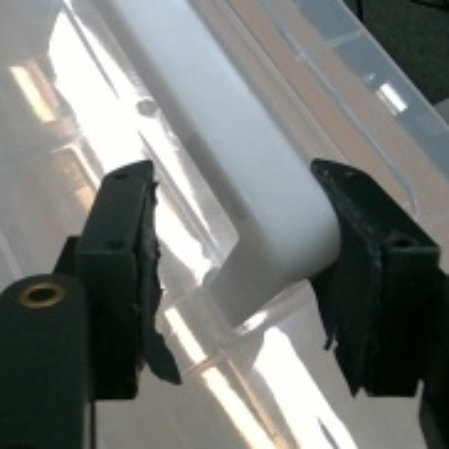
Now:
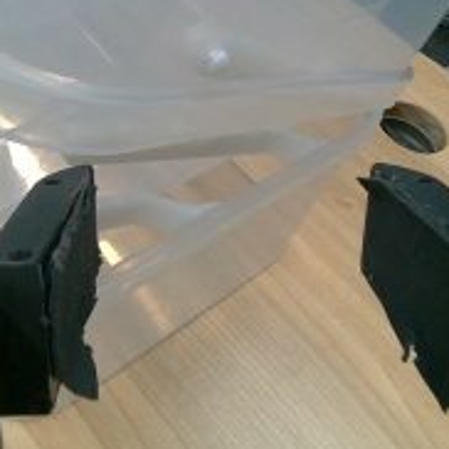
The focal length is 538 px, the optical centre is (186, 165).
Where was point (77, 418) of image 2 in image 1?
out of view
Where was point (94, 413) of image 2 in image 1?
out of view
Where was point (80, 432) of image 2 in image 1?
out of view
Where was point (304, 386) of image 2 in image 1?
out of view
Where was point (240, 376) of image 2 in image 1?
out of view
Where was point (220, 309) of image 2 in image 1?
out of view
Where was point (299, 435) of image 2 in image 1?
out of view
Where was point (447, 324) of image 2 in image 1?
on the gripper
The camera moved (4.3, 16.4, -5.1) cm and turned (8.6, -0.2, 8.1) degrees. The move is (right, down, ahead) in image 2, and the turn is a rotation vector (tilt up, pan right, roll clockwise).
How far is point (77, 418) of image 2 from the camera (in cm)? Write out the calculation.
Same point in image 1: out of view, so can't triangulate
Depth by eye ≈ 21.2 cm
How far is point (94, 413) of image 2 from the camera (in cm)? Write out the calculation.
Same point in image 1: out of view, so can't triangulate
Depth by eye ≈ 21.5 cm
